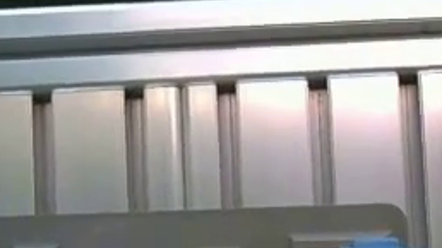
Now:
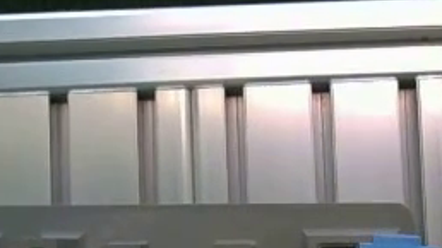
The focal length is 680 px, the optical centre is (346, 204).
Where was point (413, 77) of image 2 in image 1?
[414, 72]
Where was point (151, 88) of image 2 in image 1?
[139, 86]
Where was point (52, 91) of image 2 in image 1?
[35, 90]
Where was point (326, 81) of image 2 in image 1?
[323, 77]
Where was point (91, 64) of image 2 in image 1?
[77, 61]
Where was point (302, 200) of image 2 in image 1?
[296, 203]
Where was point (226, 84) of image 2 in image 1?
[218, 81]
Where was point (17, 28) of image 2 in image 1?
out of view
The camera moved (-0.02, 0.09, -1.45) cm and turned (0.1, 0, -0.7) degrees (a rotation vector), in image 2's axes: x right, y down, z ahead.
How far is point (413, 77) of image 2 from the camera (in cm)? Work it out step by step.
Match in image 1: (414, 72)
Lens distortion: small
Corrected for the turn = (414, 72) rotated by (-0.1, 0, 0.7) degrees = (416, 74)
Disparity in x = 416 - 413 = 3 px, too small to triangulate
Depth by eye ≈ 31.2 cm
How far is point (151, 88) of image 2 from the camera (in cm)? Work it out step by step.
Match in image 1: (139, 86)
Lens distortion: small
Corrected for the turn = (139, 86) rotated by (-0.1, 0, 0.7) degrees = (141, 85)
Disparity in x = 141 - 151 = -10 px
Pixels from centre = 141 - 346 = -205 px
Depth = (focal length · move right - pixels from centre · move ahead) / disparity = (680 · (-0.02) - (-205) · (-1.45)) / (-10) = (-13.6 - 297.25) / (-10) = -310.85 / (-10) = 31.1 cm
